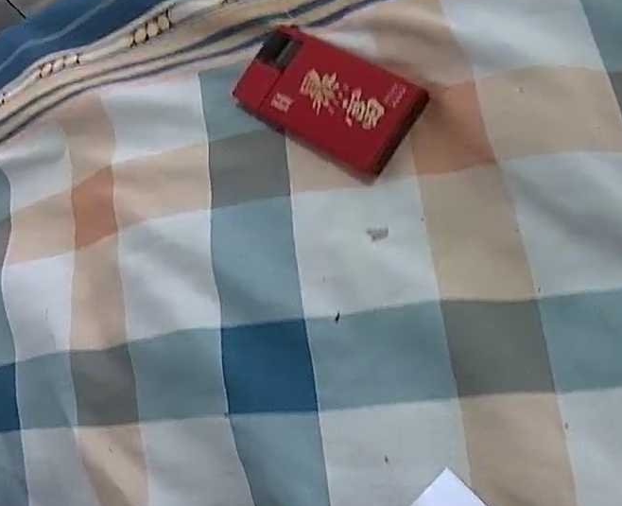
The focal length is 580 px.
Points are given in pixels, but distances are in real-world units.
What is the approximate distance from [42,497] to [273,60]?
19.2cm

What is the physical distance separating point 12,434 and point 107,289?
0.263 feet

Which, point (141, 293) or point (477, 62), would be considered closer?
point (477, 62)

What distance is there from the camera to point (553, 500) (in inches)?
5.54

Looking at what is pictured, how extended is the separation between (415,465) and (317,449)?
0.031 meters

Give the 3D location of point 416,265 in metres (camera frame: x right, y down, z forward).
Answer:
(0.032, 0.004, 0.176)

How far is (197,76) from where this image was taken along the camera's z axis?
0.752 ft

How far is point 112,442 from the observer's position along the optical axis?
202 millimetres

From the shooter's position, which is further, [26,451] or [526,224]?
[26,451]

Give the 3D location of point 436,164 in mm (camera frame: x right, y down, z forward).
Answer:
(38, -29, 183)

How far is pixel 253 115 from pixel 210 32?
49 mm

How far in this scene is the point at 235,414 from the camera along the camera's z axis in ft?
0.605

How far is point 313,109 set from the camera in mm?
200

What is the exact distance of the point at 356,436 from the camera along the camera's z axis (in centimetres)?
16.8

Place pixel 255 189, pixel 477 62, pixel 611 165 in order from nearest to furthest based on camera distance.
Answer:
pixel 611 165 → pixel 477 62 → pixel 255 189

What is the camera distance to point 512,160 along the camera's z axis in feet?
0.554

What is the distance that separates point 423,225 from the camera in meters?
0.179

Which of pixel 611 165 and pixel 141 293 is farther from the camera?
pixel 141 293

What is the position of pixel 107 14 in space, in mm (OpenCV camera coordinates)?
(-104, -120, 258)

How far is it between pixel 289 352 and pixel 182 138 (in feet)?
0.320

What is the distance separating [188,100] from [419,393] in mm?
147

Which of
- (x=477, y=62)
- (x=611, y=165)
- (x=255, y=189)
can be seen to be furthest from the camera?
(x=255, y=189)

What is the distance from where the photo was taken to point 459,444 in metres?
0.156
